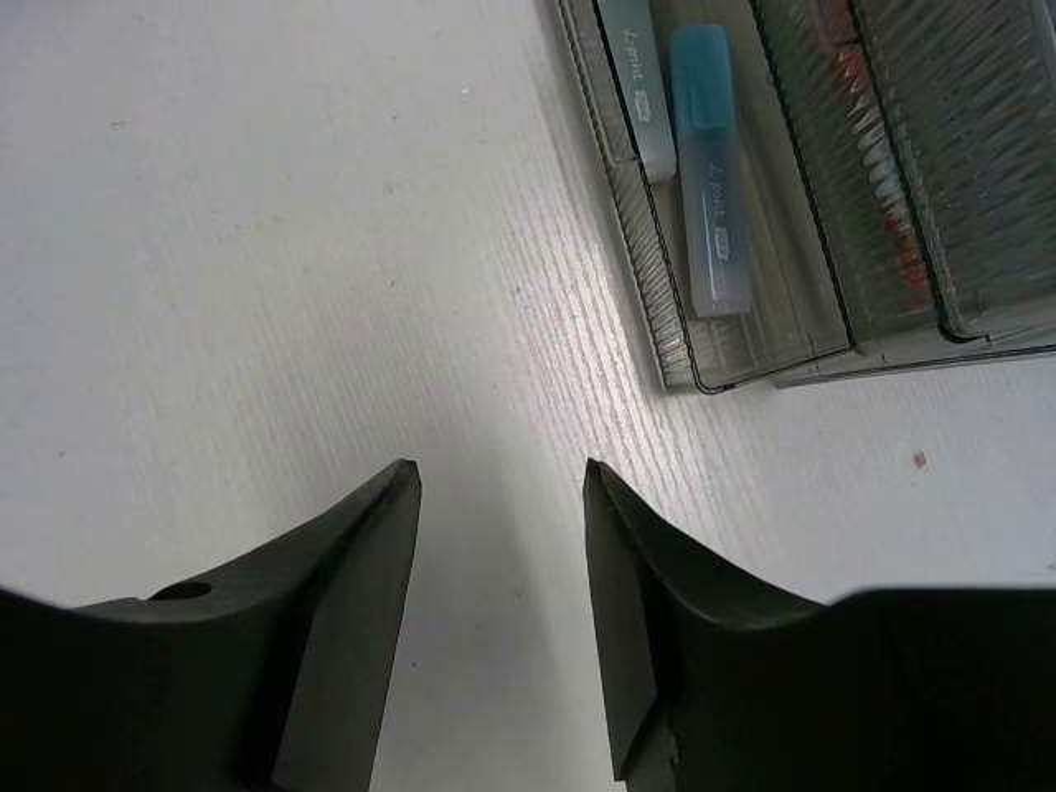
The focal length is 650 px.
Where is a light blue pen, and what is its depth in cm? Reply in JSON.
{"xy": [702, 78], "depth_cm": 25.7}
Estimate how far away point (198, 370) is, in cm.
27.6
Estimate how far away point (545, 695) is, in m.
0.271
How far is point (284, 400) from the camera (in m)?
0.275
